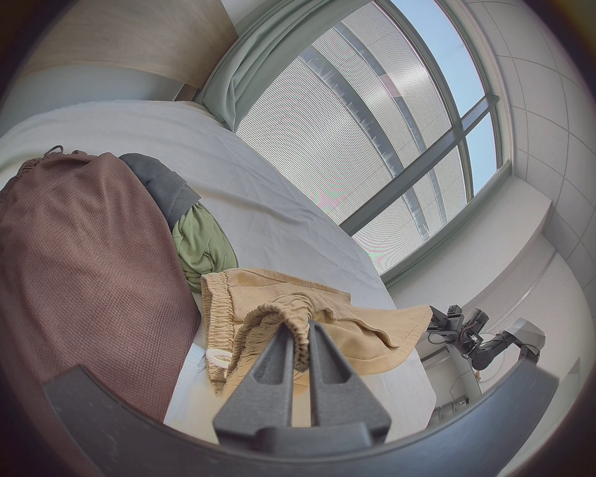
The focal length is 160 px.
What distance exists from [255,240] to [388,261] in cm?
192.4

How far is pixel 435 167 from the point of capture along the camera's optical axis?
3.758ft

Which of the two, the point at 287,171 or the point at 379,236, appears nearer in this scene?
the point at 287,171

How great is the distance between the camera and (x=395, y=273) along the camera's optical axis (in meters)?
1.844

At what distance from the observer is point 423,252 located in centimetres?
167.9

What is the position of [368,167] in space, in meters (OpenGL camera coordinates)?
(0.589, 0.602, -1.209)

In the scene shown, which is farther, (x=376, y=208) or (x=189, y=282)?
(x=376, y=208)

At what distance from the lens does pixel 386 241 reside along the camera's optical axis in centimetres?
164.2

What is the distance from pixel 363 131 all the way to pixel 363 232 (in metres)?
0.926

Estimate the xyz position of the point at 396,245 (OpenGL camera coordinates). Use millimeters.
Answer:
(1144, -67, -1681)

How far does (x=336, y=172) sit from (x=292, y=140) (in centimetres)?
42.4

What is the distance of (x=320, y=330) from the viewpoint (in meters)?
0.070

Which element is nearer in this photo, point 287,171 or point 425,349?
point 287,171

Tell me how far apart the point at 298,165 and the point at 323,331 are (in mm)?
1235

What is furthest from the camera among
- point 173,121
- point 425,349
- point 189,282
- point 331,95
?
point 425,349

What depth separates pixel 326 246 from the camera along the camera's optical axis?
2.359ft

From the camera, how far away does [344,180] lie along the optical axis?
4.183 feet

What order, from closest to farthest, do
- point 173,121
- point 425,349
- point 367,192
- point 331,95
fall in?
point 173,121, point 331,95, point 367,192, point 425,349

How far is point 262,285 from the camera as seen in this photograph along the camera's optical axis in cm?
26.8

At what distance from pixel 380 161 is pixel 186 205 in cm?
143.3

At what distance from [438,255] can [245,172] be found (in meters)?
2.291

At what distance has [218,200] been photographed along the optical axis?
13.27 inches

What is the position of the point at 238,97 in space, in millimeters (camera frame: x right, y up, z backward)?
(-344, 814, -705)
